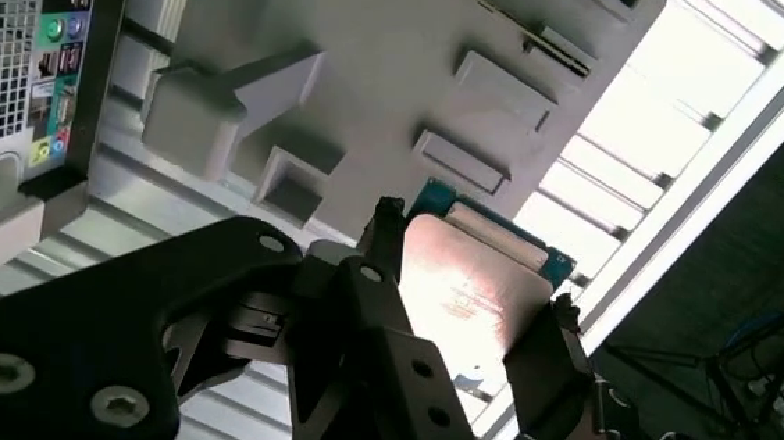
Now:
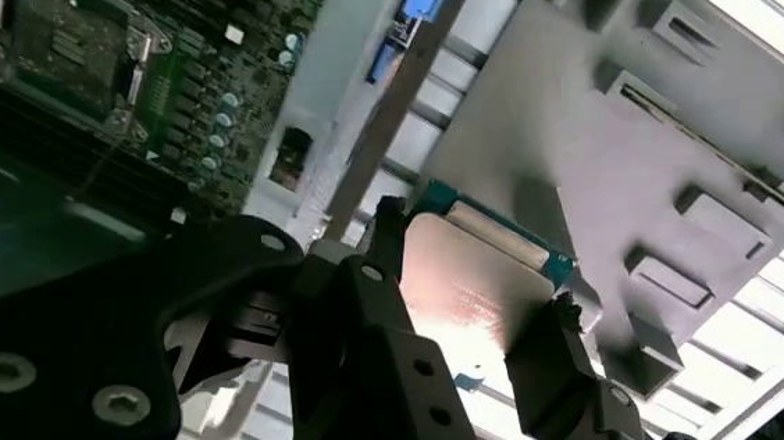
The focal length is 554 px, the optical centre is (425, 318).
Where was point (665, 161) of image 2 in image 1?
[432, 17]
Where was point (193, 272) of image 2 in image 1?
on the gripper
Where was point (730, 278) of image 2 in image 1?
[531, 161]
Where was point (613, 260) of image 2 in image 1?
[400, 141]
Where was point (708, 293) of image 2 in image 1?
[503, 176]
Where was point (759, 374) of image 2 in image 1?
[589, 281]
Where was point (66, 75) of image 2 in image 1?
out of view
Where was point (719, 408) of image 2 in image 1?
hidden
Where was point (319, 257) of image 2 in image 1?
on the gripper
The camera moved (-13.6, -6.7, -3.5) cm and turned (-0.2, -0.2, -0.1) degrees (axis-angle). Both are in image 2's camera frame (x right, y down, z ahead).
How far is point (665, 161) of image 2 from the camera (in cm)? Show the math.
Match in image 1: (432, 17)
Lens distortion: small
With the camera's turn undone = (432, 17) rotated by (0.2, 0.2, 0.1) degrees = (434, 14)
Shift in x = 434 - 665 = -231 px
Pixels from centre = 434 - 425 = 9 px
Depth = (focal length · move right - pixels from centre · move ahead) / shift = (554 · (-13.6) - 9 · (-3.5)) / (-231) = (-7534.4 - (-31.5)) / (-231) = -7502.9 / (-231) = 32.5 cm
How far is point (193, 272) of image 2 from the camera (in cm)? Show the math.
Match in image 1: it moves with the camera, so can't triangulate
Depth ≈ 8.9 cm
